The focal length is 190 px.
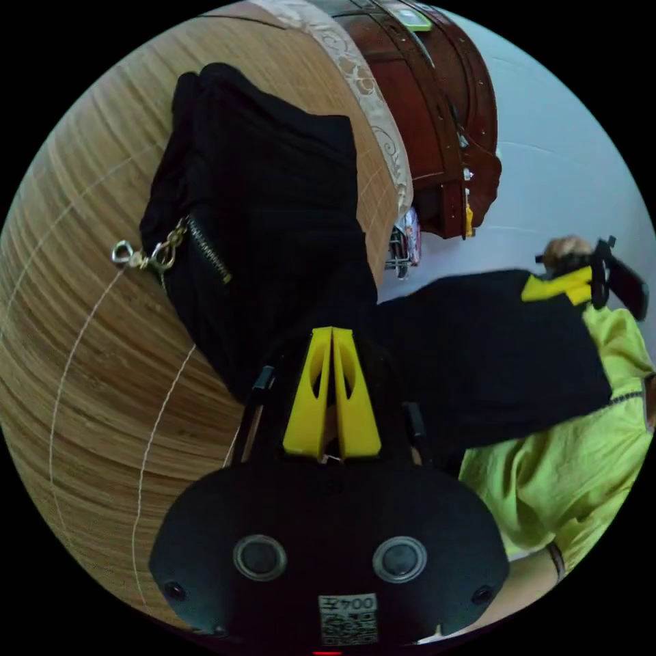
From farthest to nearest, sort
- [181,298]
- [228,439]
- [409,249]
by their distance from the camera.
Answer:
[409,249]
[228,439]
[181,298]

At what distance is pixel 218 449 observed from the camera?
130 millimetres

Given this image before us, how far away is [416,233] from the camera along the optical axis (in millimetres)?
888

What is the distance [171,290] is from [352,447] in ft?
0.442

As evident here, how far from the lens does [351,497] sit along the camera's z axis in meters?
0.042

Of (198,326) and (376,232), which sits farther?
(376,232)

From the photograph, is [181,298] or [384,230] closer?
[181,298]

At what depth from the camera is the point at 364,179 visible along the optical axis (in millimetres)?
374

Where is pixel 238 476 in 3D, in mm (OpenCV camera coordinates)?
(-28, 43, 45)

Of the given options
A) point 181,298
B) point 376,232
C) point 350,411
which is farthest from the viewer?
point 376,232

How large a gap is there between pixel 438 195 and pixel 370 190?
2.327ft

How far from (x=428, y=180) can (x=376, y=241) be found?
672mm

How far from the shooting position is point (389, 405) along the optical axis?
0.076 meters

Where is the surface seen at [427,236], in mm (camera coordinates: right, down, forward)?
(728, -737, 1227)

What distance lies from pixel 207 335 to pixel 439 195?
3.857 ft

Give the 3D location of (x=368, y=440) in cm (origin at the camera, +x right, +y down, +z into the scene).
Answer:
(1.4, 3.9, 6.4)

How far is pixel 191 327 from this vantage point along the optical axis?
0.112 meters

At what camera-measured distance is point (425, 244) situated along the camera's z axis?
4.269 ft

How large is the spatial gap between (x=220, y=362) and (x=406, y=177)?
958mm

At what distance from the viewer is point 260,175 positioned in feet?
0.427

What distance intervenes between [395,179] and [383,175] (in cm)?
16.8

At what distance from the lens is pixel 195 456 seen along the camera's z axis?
0.111 metres

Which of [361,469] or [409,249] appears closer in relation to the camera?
[361,469]
